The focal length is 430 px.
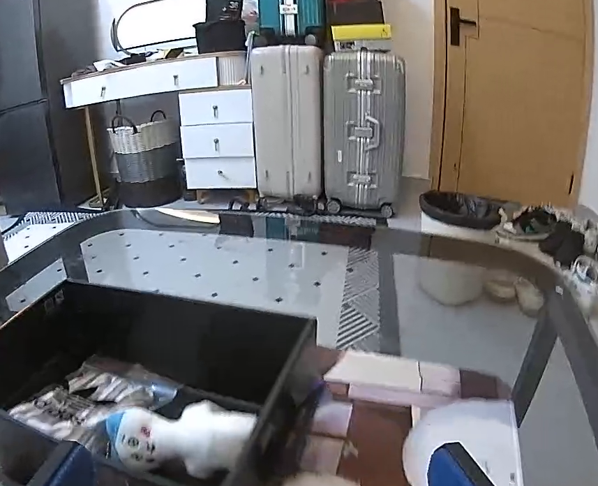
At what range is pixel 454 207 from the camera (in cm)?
129.6

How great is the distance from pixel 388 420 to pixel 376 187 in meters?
1.697

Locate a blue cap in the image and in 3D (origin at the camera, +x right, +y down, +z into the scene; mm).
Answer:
(113, 431), at (-96, 95, 191)

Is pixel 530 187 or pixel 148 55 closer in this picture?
pixel 148 55

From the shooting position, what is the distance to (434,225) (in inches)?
45.45

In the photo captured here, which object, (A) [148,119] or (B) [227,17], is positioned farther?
(A) [148,119]

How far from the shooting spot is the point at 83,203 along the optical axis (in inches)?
87.89

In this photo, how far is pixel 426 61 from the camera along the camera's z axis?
2082 millimetres

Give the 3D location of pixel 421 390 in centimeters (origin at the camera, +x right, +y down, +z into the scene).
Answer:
(8.6, 9.8, 27.4)

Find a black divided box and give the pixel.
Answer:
[277, 378]

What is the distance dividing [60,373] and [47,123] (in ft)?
7.088

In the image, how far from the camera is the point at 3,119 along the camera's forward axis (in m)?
1.933

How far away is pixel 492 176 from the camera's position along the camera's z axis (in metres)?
2.271

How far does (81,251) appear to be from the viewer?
0.570m

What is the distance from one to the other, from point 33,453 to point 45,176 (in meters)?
2.336

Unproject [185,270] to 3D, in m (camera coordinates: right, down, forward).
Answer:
(-0.135, 0.031, 0.503)

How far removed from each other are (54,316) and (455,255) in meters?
0.467

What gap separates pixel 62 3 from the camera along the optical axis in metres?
1.843

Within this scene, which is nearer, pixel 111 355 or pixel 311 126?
pixel 111 355
